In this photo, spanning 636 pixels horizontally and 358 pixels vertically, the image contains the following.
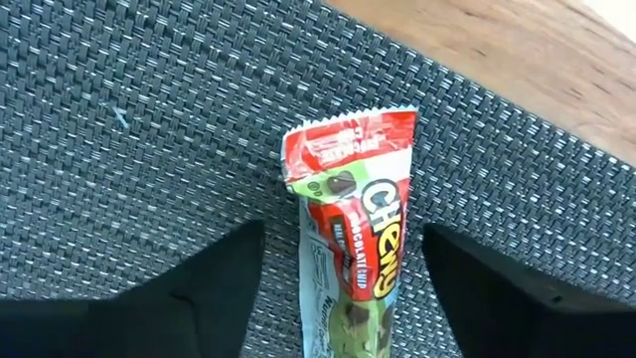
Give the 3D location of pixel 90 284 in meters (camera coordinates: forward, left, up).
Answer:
(0.127, 0.092, -0.041)

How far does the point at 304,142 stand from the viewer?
77 millimetres

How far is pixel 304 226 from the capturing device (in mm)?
95

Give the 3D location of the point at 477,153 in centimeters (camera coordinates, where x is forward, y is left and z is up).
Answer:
(10.0, -4.9, 0.9)

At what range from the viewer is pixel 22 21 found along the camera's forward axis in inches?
3.44

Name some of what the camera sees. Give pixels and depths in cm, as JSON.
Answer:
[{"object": "granola bar", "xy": [354, 239], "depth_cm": 7.9}]

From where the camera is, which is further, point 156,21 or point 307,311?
point 307,311

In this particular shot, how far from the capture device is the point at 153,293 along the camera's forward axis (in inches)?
2.30

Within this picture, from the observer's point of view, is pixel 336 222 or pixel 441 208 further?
pixel 441 208

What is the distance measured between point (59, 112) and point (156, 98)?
32 mm

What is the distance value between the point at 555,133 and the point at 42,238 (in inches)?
7.04

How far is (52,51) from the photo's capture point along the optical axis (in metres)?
0.090

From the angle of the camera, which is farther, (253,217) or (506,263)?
(253,217)

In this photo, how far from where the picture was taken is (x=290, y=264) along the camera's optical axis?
0.120m

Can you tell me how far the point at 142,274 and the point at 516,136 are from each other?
0.141m

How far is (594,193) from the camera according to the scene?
104 mm

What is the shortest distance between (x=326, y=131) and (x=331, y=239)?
2.7 centimetres

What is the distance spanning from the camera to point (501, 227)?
11.1 centimetres
